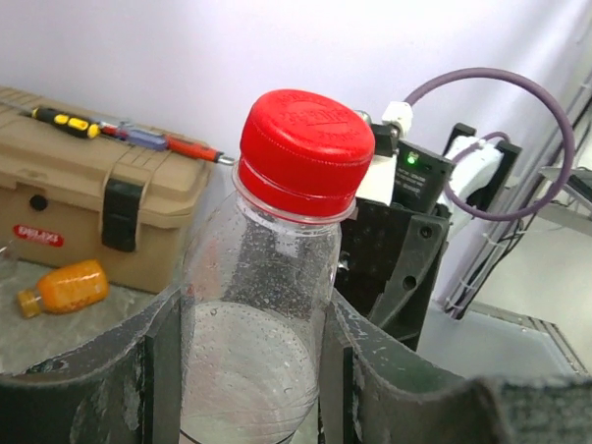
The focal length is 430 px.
Input: Could you estimate how far the screwdriver at (80, 127) is from the camera?
[1] 62.5 cm
[2] 17.4 cm
[3] 33.0 cm
[4] 9.2 cm
Output: 1
Input: To grasp the orange bottle at (74, 287), what opening width is needed?
[1] 3.8 cm
[2] 6.4 cm
[3] 2.3 cm
[4] 1.3 cm
Output: 2
